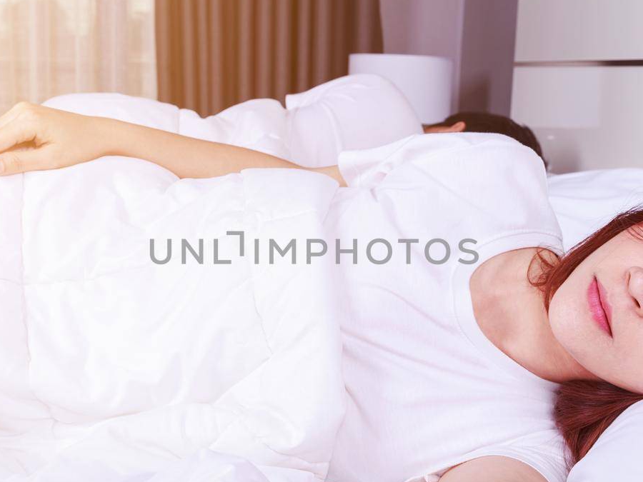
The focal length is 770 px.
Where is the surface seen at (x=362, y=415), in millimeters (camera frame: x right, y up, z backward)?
(55, -237, -1039)

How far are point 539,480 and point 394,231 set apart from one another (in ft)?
1.30

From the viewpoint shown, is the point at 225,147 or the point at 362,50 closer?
the point at 225,147

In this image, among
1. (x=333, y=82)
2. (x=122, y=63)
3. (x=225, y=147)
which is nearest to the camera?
(x=225, y=147)

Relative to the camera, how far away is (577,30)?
217 cm

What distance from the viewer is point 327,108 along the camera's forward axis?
6.26 ft

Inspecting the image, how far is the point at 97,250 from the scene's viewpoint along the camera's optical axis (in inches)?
40.0

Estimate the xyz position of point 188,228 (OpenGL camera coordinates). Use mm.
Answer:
(-180, 17, -1035)

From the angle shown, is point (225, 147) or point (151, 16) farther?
point (151, 16)

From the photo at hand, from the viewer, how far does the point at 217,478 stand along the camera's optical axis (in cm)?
71

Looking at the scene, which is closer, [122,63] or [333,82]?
[333,82]

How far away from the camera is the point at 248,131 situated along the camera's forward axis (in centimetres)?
173

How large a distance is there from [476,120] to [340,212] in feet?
3.83

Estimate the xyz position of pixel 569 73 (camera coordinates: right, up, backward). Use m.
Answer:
(0.72, 0.48, -2.24)

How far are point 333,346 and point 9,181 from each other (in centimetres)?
52

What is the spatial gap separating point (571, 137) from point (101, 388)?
165cm

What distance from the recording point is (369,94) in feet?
6.46

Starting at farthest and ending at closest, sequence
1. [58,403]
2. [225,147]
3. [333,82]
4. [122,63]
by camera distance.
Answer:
[122,63] → [333,82] → [225,147] → [58,403]

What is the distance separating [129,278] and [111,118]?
385 mm

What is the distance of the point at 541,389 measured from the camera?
1.09m

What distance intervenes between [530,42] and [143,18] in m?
1.62

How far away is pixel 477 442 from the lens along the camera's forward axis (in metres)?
1.00

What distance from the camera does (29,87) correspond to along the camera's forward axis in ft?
10.2
